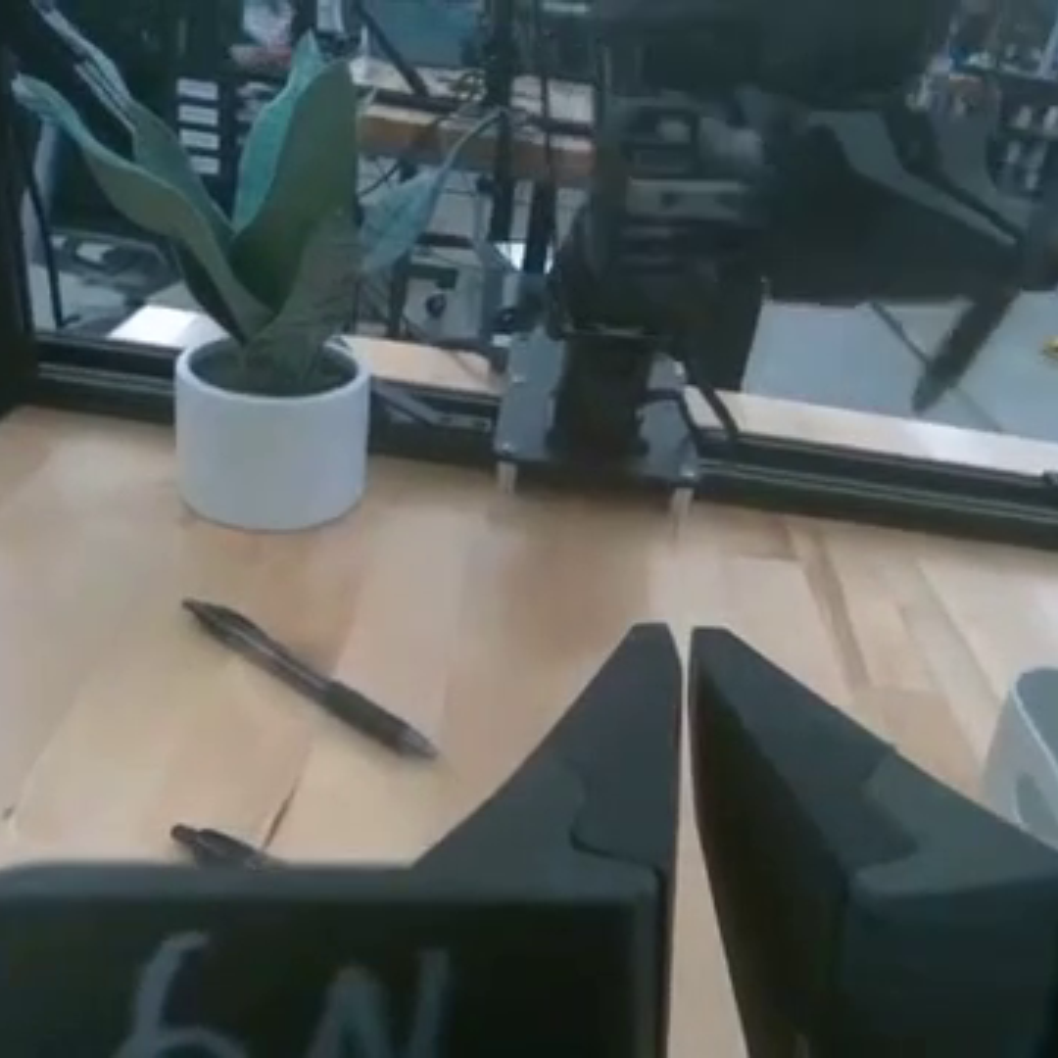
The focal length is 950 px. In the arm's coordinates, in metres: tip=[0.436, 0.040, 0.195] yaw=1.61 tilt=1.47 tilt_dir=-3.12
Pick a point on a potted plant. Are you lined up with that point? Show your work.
Potted plant: at (274, 354)
Where the gripper would land if lowered vertically: below the picture
Error right in the picture ≈ -0.147 m
Error up in the picture ≈ 0.372 m
Picture right, in the arm's axes = (cos(yaw), sin(yaw)) = (cos(1.61), sin(1.61)) = (-0.039, 0.999)
Picture up, in the arm's axes = (-sin(yaw), cos(yaw)) = (-0.999, -0.039)
Move = error right × picture right + error up × picture up = -0.147 × (-0.039, 0.999) + 0.372 × (-0.999, -0.039) = (-0.366, -0.161) m
Goal = tip + move = (0.436, 0.040) + (-0.366, -0.161) = (0.070, -0.121) m
Length of the move = √((-0.366)² + (-0.161)²) = 0.400 m
Lined up (within 0.02 m)? 0.400 ≥ 0.02, so no
